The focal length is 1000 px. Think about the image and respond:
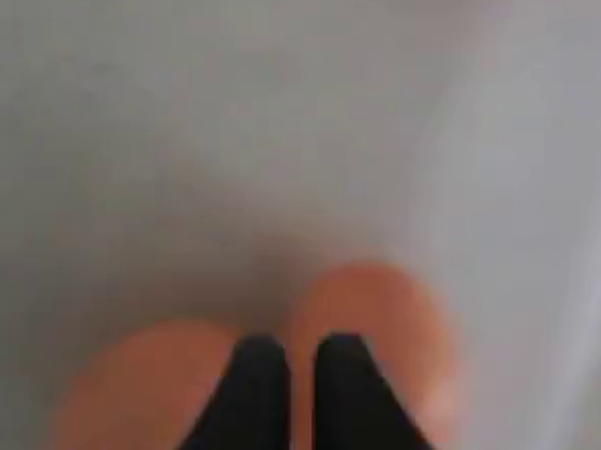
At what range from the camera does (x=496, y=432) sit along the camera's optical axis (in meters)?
0.281

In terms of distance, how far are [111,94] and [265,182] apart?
44 millimetres

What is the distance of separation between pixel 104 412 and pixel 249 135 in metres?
0.076

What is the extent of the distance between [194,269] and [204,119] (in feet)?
0.126

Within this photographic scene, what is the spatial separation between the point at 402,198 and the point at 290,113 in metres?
0.038

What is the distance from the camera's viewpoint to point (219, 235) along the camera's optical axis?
255 millimetres

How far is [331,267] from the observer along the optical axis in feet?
0.861

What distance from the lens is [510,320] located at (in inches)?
10.82

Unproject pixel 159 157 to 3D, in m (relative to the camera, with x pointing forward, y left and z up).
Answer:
(0.248, 0.035, 0.017)

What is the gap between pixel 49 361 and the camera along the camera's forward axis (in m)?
0.255

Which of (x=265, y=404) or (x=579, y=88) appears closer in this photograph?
(x=265, y=404)

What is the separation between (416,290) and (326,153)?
0.046 meters

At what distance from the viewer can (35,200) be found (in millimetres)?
244

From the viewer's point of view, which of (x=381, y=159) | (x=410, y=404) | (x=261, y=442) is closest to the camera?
(x=261, y=442)

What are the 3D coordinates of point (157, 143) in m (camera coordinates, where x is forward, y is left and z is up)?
(0.247, 0.035, 0.020)

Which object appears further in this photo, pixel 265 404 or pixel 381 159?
pixel 381 159

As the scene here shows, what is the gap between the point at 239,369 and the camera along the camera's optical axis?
110mm

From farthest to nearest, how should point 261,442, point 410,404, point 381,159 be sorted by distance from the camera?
1. point 381,159
2. point 410,404
3. point 261,442

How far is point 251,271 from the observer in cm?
25.9

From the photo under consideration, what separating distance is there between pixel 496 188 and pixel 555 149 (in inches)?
0.76

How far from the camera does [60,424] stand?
0.724ft

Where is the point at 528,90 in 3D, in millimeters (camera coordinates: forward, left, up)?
(263, -60, 36)

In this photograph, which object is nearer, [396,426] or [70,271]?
[396,426]
